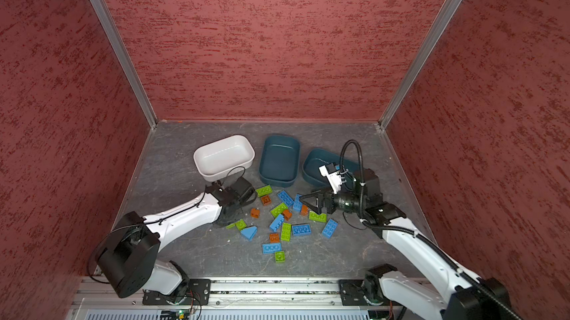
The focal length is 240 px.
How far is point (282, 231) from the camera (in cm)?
87.4
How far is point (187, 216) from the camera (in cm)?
51.6
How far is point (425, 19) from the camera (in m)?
0.898
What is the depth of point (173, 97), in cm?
117.2
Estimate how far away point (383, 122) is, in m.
1.268
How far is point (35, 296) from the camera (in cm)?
60.7
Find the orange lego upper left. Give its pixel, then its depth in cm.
(266, 200), 95.7 cm
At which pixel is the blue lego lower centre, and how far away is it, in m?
(297, 230), 0.871 m
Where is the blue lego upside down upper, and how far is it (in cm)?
(289, 201), 94.6 cm
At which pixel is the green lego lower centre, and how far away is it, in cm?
(286, 230), 87.5 cm
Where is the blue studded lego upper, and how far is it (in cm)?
(296, 207), 92.9 cm
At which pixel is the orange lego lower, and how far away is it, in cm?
(274, 238), 84.8 cm
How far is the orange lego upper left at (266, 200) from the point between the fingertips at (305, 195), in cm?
21.3
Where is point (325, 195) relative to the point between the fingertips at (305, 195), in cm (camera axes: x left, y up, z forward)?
-4.1, 1.8, -8.8
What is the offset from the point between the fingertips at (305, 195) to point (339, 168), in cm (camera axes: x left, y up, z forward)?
-8.7, 9.6, -7.6
